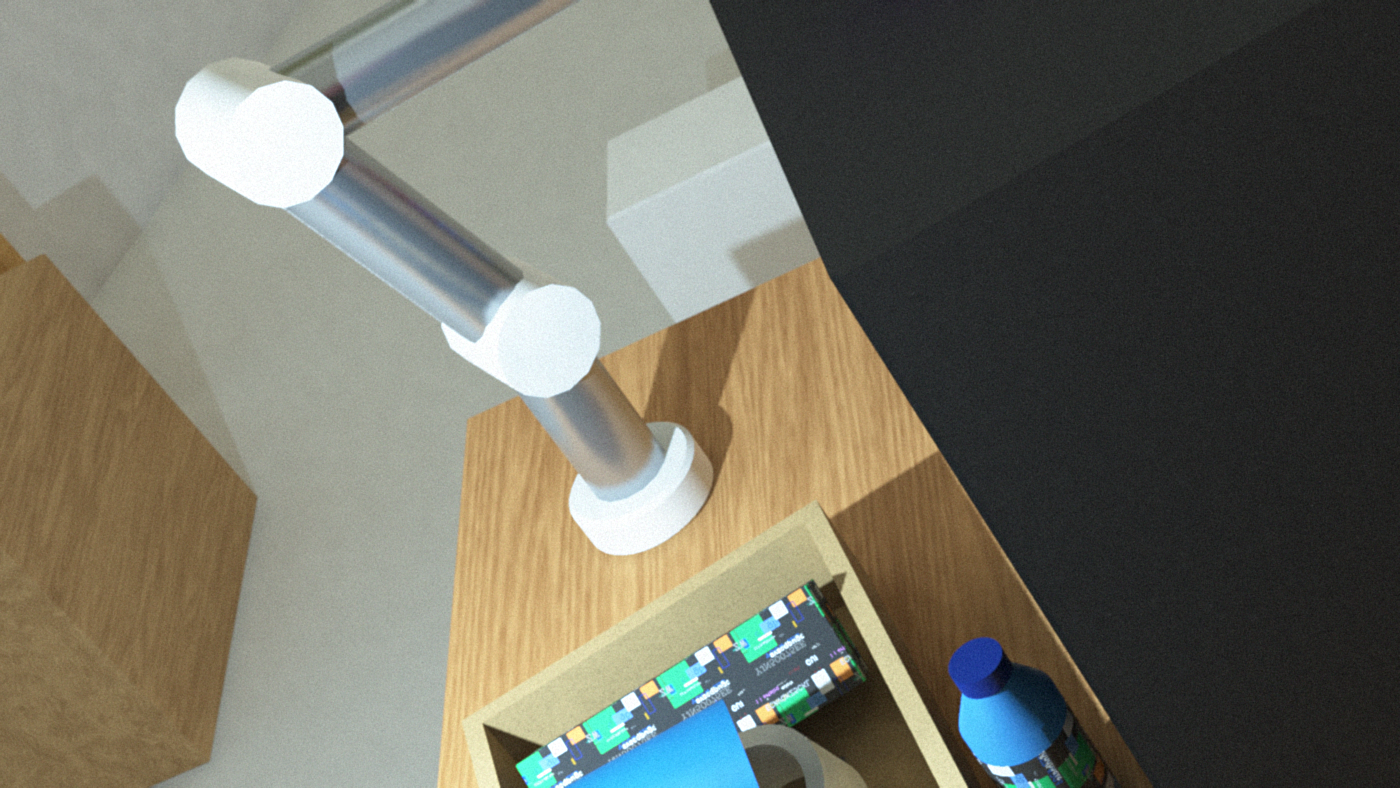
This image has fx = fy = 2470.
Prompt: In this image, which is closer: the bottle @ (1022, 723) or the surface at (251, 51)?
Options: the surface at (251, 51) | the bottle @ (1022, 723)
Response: the bottle @ (1022, 723)

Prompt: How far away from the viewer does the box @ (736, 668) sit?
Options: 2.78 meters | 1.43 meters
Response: 1.43 meters

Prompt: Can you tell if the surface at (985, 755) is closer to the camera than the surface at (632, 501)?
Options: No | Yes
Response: Yes

